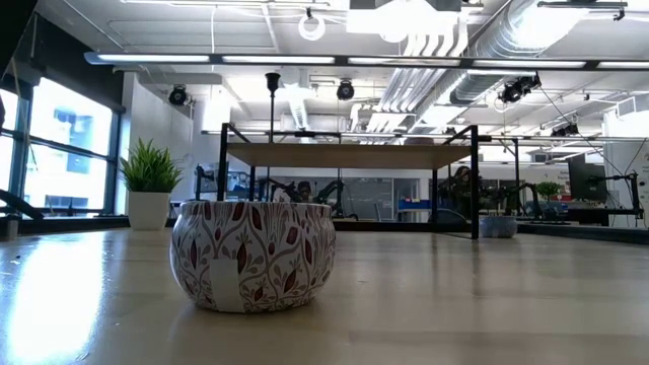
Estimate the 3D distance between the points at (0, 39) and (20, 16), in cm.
3.5
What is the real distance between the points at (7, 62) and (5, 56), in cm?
0.7
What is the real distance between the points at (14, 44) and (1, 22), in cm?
2.5
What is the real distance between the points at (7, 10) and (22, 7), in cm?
1.7
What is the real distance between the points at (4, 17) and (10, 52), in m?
0.037
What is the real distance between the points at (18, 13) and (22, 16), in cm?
0.5
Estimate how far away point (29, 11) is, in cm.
38.9
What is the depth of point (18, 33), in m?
0.387
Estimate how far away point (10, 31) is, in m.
0.379
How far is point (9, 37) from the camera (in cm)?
38.0
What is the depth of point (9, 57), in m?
0.388
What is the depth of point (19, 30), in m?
0.387
